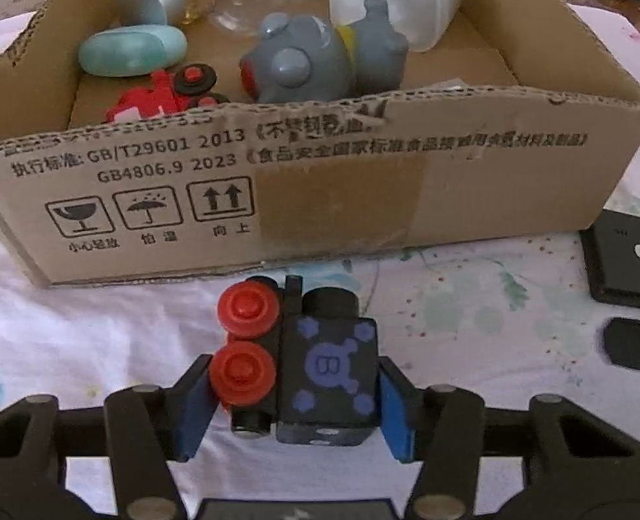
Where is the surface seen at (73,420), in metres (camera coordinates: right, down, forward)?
(-0.051, 0.034, 0.088)

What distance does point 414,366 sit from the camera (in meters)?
0.17

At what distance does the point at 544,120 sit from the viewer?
0.14 meters

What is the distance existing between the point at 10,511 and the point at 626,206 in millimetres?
272

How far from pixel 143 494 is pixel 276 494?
0.09 metres

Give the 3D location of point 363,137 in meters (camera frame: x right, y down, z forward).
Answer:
(0.013, -0.035, 0.138)

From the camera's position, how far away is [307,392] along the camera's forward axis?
0.433ft

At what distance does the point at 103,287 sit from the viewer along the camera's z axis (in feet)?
0.58

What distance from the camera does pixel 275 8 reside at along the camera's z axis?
0.24m

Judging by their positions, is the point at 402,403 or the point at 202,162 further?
the point at 202,162

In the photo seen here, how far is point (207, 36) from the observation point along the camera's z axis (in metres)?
0.26

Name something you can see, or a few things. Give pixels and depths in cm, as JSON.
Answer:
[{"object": "cardboard box", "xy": [302, 178], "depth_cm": 14.9}, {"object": "teal case", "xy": [132, 50], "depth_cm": 20.7}, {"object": "red toy", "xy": [163, 95], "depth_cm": 18.2}, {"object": "grey toy", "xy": [314, 55], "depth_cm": 18.7}]

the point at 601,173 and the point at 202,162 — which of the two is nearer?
the point at 202,162

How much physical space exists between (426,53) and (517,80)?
5.4 cm

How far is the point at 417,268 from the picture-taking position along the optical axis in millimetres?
192

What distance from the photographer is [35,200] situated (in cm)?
13.4

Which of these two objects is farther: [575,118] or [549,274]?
[549,274]

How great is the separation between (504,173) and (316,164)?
0.221 feet
